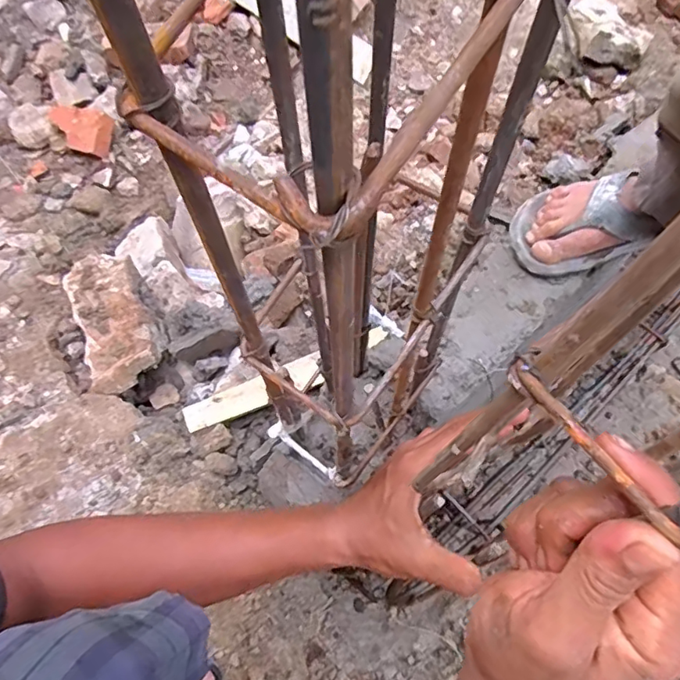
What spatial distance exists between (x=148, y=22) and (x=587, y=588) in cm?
115.3

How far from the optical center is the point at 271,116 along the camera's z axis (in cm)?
102.8

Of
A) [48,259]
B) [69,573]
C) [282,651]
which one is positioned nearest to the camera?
[69,573]

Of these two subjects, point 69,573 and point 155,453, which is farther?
point 155,453

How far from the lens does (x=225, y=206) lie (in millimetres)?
913

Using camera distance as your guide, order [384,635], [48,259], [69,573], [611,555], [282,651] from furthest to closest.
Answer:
[48,259] → [384,635] → [282,651] → [69,573] → [611,555]

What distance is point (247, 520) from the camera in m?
0.41

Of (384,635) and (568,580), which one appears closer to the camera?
(568,580)

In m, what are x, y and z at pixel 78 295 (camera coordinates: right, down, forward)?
(-0.387, -0.067, 0.802)

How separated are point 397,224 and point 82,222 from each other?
54.7cm

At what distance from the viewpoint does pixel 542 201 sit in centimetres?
69.3

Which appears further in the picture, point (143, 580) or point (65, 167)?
point (65, 167)

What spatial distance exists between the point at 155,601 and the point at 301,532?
11.8 centimetres

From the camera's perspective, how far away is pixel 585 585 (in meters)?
0.20

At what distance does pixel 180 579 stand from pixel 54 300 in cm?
64.9

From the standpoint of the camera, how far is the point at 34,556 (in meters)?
0.36

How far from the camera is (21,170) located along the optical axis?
3.206 feet

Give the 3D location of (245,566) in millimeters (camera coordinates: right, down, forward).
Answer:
(-69, 167, 398)

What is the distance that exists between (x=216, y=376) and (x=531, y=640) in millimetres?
650

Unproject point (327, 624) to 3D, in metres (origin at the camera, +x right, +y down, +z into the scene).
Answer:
(-0.017, 0.383, 0.729)

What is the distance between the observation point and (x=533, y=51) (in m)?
0.20

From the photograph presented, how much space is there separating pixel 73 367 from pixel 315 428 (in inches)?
19.17

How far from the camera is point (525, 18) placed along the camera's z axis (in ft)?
3.53
